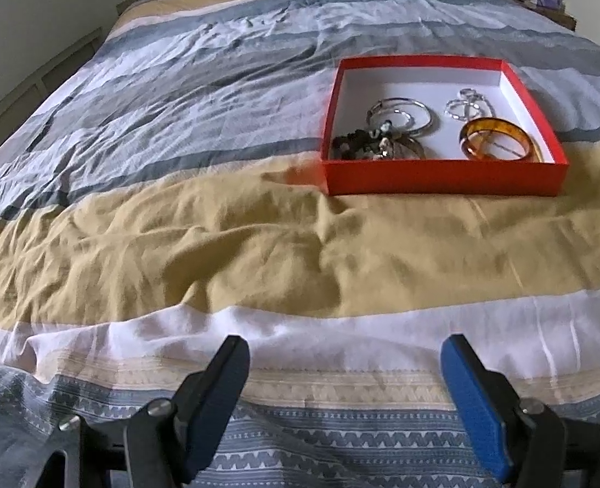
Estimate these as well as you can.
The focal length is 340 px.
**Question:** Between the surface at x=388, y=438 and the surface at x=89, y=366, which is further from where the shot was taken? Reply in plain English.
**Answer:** The surface at x=89, y=366, by depth.

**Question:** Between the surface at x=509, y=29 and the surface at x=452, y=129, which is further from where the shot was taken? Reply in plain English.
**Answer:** The surface at x=509, y=29, by depth.

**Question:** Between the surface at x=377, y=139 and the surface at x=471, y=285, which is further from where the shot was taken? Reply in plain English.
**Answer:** The surface at x=377, y=139, by depth.

